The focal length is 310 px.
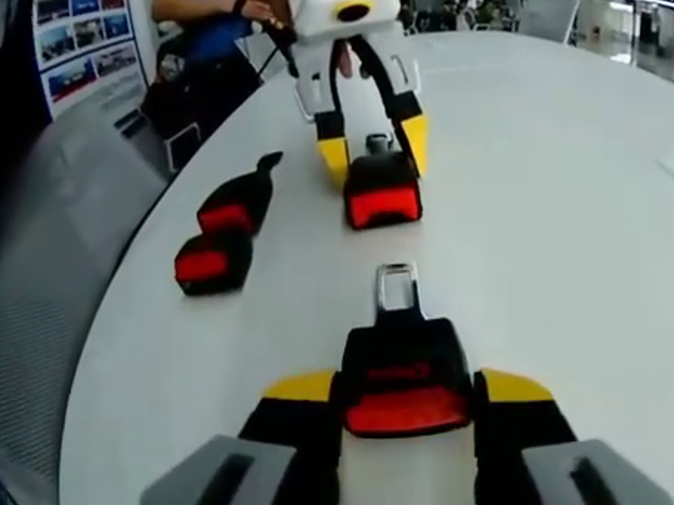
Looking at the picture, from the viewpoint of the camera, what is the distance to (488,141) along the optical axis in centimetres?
27.0

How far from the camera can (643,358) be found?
89 mm

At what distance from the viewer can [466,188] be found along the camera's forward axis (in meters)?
0.221

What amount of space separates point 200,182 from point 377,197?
10.54 inches

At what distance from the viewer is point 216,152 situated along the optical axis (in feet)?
1.436

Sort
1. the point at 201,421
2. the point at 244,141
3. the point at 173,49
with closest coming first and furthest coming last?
1. the point at 201,421
2. the point at 244,141
3. the point at 173,49

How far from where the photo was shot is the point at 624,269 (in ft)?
0.416

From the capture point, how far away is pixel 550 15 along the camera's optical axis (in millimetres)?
873

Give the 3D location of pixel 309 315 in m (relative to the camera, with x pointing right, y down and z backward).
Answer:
(-0.016, 0.035, -0.173)

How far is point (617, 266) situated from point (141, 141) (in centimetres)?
223.5

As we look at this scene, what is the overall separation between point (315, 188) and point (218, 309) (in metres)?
0.137

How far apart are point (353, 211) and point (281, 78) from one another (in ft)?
2.769

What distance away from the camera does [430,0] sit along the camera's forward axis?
454.7 cm

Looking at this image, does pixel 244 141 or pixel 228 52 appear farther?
pixel 228 52

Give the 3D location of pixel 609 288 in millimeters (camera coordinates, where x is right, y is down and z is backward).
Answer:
(148, 23, -123)

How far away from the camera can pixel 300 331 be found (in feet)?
0.546

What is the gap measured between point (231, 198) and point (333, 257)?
9.6 cm

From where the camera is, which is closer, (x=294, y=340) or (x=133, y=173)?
(x=294, y=340)

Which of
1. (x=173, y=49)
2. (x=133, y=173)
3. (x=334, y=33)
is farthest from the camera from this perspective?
(x=173, y=49)

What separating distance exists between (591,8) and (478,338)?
6892 millimetres

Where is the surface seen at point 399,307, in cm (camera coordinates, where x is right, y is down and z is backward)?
(2.9, 2.6, -14.4)

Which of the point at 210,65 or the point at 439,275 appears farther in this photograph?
the point at 210,65

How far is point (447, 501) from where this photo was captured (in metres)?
0.086
